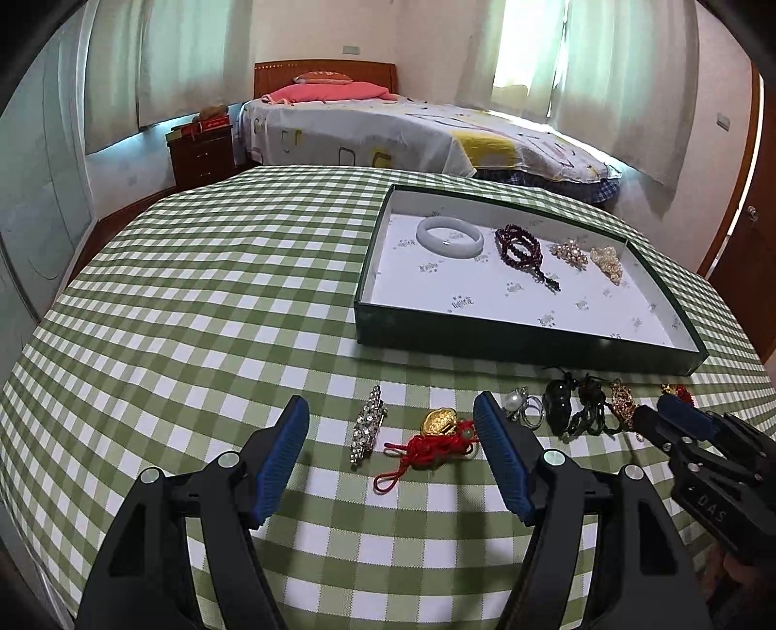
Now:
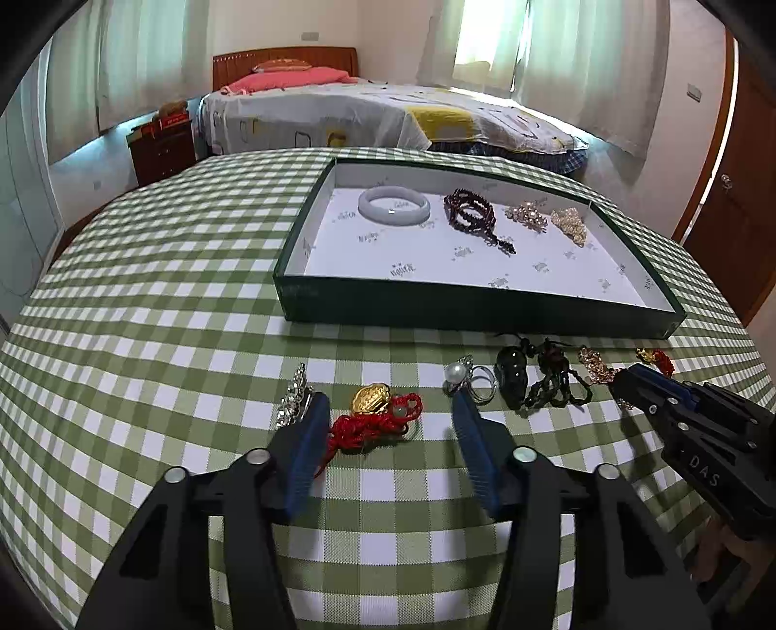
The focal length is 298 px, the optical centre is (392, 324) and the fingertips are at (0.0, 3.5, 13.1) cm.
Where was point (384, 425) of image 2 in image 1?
[454, 446]
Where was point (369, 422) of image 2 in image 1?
[440, 442]
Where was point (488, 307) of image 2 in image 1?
[537, 343]
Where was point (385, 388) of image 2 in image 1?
[452, 413]
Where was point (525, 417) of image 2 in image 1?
[567, 443]
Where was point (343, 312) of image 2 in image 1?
[411, 340]
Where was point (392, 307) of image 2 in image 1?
[455, 339]
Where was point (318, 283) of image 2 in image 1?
[392, 313]
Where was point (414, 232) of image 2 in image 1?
[470, 265]
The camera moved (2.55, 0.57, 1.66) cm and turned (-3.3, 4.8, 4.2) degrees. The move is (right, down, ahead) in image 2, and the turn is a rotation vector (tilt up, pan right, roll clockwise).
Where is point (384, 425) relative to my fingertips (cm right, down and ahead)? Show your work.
In image 1: (454, 446)
Lens distortion: too large to triangulate
Depth: about 12.2 cm
Right of the camera: about -0.3 cm
Down from the camera: about 4.3 cm
From the fingertips = (right, down, depth) - fingertips = (-0.3, 4.3, 12.2) - (0.0, 3.5, 13.1) = (-0.3, 0.8, -0.9) cm
Is that point where the fingertips would close? yes
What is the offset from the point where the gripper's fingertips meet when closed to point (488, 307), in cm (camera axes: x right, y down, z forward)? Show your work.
In image 1: (537, 343)
Lens distortion: too large to triangulate
Depth: about 16.0 cm
Right of the camera = (x - centre x) * depth / focal length = (488 - 392) * 16.0 / 298 = 5.2 cm
Down from the camera = (y - centre y) * depth / focal length = (307 - 324) * 16.0 / 298 = -0.9 cm
From the fingertips = (right, down, depth) - fingertips = (5.2, -0.9, 16.0) - (0.0, 3.5, 13.1) = (5.2, -4.4, 2.9) cm
Is that point where the fingertips would close? no
